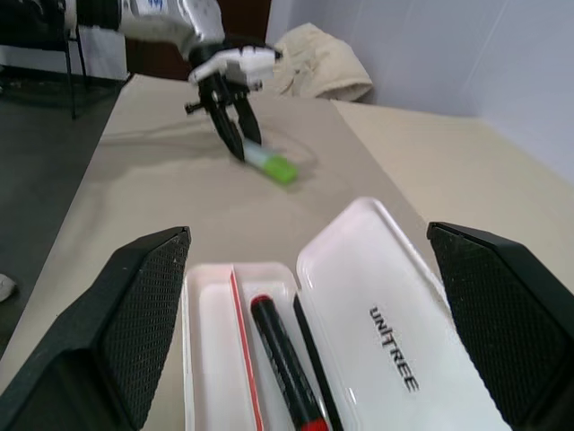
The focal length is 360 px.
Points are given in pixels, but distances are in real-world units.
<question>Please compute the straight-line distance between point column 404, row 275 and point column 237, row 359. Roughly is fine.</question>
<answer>Around 12 centimeters, point to point.</answer>
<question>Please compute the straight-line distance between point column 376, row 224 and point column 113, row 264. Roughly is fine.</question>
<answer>Around 20 centimeters, point to point.</answer>
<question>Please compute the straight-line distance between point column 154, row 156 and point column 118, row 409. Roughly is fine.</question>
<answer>Around 39 centimeters, point to point.</answer>
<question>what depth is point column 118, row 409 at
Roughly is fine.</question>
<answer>6 centimeters.</answer>
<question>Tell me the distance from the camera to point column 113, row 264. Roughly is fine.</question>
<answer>Around 7 centimeters.</answer>
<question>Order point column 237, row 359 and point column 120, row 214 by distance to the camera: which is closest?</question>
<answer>Going with point column 237, row 359.</answer>
